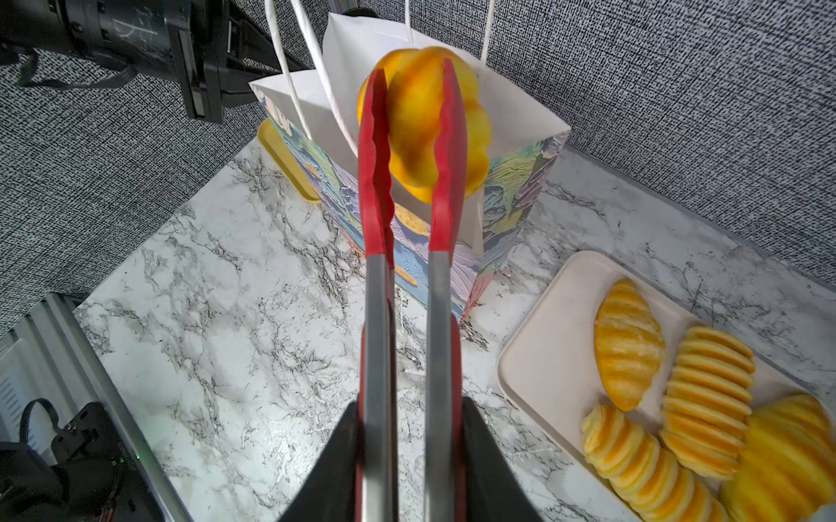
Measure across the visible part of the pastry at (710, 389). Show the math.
Real size: about 14.1 cm
Opposite edges: (691, 469), (724, 333)
Size in pixels = sqrt((724 - 691)^2 + (469 - 333)^2) = 140 px
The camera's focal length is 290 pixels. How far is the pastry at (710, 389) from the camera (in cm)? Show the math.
Depth = focal length * real size / size in pixels = 290 * 14.1 / 140 = 29.2 cm
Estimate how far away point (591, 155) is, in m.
0.480
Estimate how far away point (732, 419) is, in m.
0.295
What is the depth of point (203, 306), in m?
0.459
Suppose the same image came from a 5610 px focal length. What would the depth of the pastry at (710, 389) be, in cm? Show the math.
Depth = focal length * real size / size in pixels = 5610 * 14.1 / 140 = 565.0 cm
